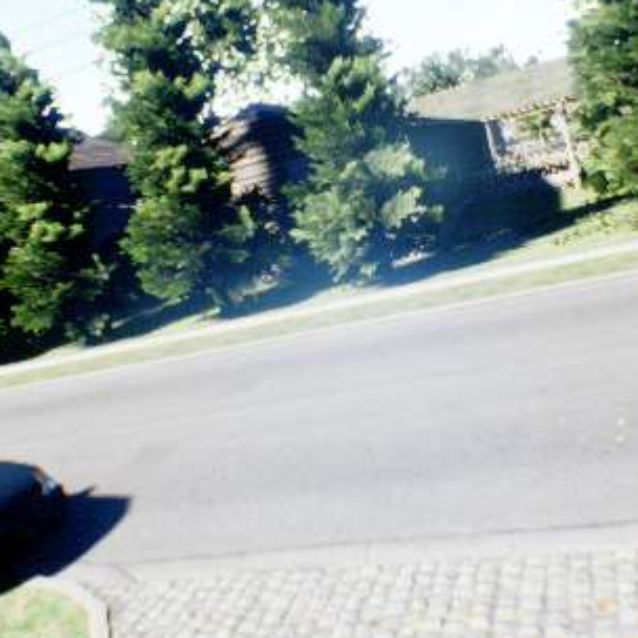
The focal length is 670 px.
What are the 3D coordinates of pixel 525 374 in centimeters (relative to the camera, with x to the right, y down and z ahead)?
(298, 77, 949)

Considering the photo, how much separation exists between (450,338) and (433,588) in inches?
285

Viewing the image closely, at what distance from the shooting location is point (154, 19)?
19.9 metres

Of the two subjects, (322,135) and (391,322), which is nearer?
(391,322)

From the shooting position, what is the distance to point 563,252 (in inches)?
656

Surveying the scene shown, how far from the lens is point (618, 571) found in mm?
5036

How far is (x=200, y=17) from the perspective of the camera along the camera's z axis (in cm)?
4065

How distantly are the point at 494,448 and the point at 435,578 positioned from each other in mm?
2240

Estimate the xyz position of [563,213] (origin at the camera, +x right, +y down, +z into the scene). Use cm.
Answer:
(935, -405, 2437)

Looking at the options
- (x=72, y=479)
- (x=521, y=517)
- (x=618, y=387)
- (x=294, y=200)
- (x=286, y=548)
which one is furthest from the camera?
(x=294, y=200)

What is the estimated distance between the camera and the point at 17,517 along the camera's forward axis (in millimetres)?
8123

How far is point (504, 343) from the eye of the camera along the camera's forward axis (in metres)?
11.2

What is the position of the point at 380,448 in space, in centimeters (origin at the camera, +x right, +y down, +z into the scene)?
(81, 155, 858)

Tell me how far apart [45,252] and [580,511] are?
21179mm

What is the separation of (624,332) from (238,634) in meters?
7.07

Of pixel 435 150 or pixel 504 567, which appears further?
pixel 435 150

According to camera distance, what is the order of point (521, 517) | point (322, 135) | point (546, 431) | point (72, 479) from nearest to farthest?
point (521, 517), point (546, 431), point (72, 479), point (322, 135)

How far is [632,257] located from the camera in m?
14.1

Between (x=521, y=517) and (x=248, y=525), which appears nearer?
(x=521, y=517)

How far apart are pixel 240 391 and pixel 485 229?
1544 centimetres

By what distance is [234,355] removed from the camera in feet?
53.9

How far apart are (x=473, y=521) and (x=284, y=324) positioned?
1186 cm

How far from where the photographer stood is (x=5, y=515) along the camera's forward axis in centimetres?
804
